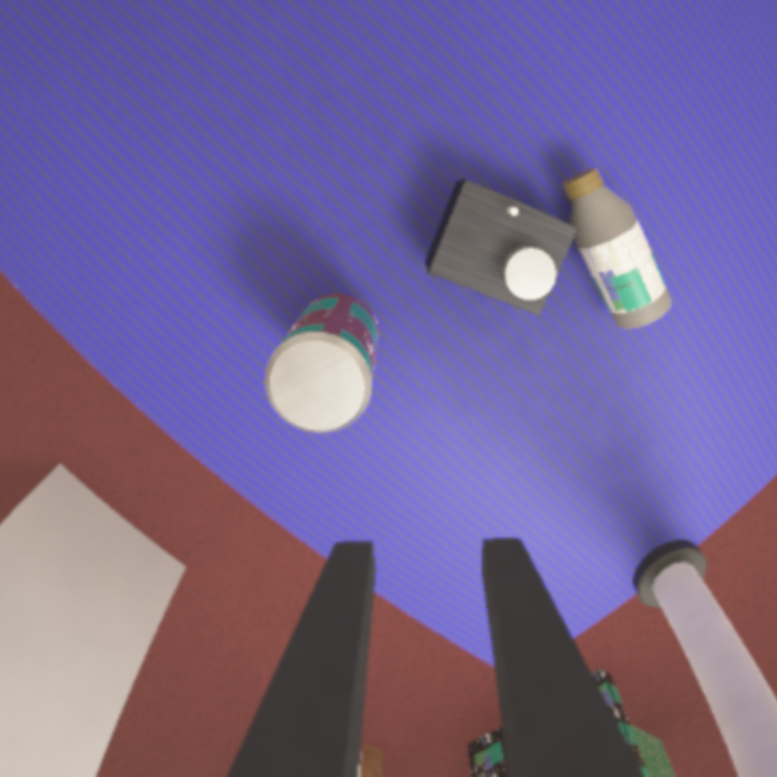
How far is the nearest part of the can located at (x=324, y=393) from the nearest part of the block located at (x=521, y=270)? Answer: Around 2.2 in.
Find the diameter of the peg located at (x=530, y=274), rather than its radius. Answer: Around 1.4 in.
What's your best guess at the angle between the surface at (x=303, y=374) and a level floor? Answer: Around 0 degrees.
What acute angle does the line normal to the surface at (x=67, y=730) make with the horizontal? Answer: Around 0 degrees.
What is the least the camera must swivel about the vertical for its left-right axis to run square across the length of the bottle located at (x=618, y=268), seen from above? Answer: Around 35 degrees.
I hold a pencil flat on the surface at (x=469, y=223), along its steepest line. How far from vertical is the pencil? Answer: Around 90 degrees.
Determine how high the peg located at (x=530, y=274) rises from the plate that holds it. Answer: Around 0.6 in.
